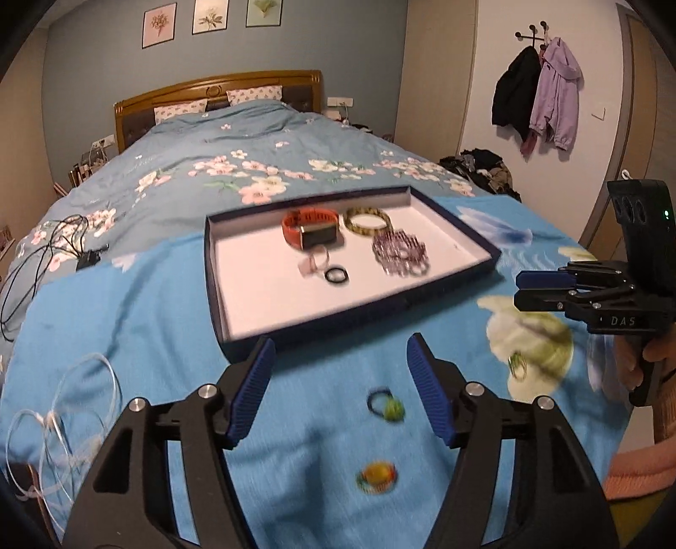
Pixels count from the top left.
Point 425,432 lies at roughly 14.2 cm from the camera.
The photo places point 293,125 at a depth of 147.4 cm.
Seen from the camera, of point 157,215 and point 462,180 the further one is point 462,180.
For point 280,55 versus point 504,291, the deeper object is point 280,55.
